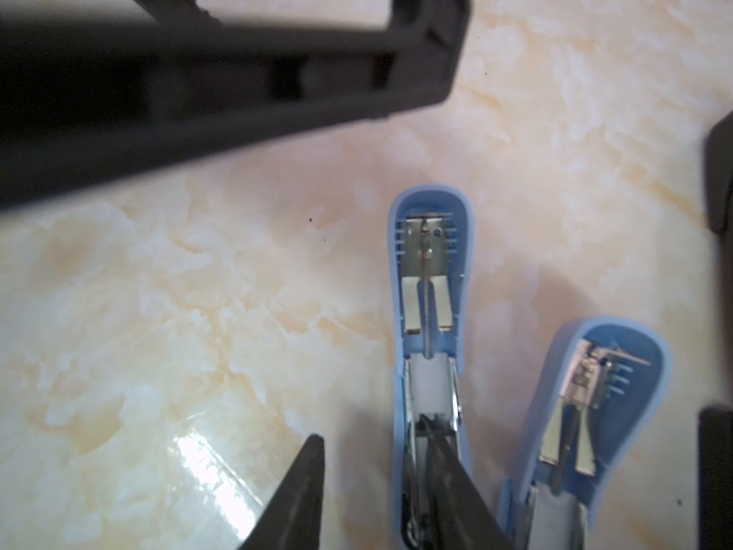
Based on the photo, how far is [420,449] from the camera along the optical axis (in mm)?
97

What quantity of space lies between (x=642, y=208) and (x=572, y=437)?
112 millimetres

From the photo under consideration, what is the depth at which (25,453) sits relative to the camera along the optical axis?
11.2 centimetres

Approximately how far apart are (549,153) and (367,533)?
0.172m

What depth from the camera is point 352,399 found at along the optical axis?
0.381 ft

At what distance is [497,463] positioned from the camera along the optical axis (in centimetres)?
10.9

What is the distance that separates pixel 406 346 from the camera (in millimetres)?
105

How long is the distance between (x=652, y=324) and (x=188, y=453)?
0.613ft

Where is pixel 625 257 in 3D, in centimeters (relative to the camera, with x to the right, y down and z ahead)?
(11.4, -0.7, 13.4)

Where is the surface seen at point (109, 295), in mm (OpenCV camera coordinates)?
(-106, 8, 129)

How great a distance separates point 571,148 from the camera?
0.498 feet

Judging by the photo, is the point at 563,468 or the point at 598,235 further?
the point at 598,235

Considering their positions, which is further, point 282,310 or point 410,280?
point 282,310

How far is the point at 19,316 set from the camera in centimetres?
12.7

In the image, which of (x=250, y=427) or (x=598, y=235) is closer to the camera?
(x=250, y=427)

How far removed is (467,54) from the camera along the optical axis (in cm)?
17.2

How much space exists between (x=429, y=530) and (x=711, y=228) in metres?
0.172
